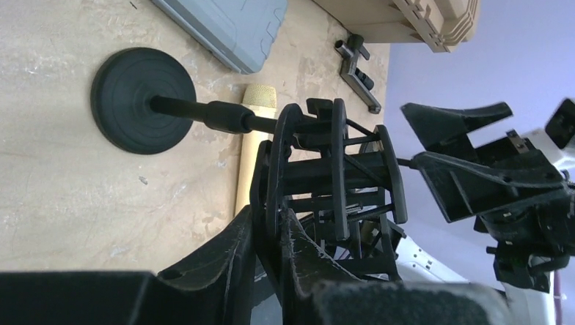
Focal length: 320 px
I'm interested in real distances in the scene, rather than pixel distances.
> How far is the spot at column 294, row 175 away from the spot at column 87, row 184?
~248 mm
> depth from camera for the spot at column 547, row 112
~657 mm
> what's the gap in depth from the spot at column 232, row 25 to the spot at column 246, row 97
~71 mm
